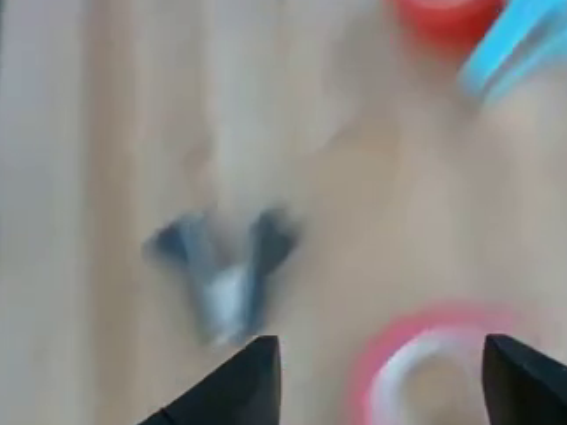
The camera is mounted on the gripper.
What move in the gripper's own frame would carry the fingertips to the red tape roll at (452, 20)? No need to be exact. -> right 3cm / up 7cm / forward 15cm
